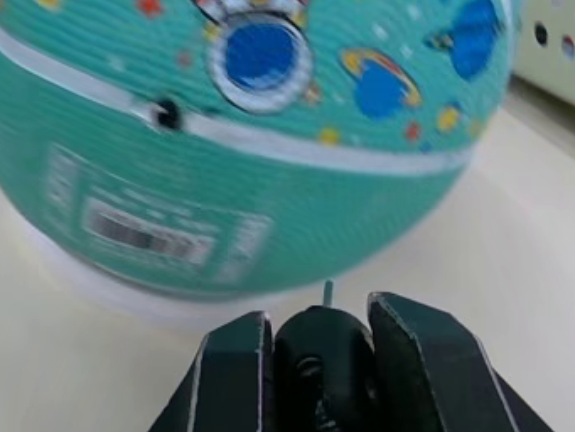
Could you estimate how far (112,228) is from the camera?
0.479 feet

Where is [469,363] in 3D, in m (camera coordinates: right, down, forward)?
(0.020, 0.017, 0.073)

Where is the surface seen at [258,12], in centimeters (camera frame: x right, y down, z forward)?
(-0.5, -3.6, 12.0)

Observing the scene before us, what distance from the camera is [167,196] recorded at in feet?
0.445

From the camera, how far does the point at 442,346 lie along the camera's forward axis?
0.076m

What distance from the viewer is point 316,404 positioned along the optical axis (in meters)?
0.081

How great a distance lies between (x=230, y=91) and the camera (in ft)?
0.404

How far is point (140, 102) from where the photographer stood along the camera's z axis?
0.123 meters

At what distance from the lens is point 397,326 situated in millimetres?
82

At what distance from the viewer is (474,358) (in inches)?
2.91

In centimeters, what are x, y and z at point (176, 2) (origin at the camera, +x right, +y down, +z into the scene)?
(-2.0, -3.7, 11.8)

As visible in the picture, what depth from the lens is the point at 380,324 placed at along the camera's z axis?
0.287 ft

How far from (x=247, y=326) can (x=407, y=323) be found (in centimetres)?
2.1

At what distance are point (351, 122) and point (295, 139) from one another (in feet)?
0.039

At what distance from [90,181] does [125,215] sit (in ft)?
0.035
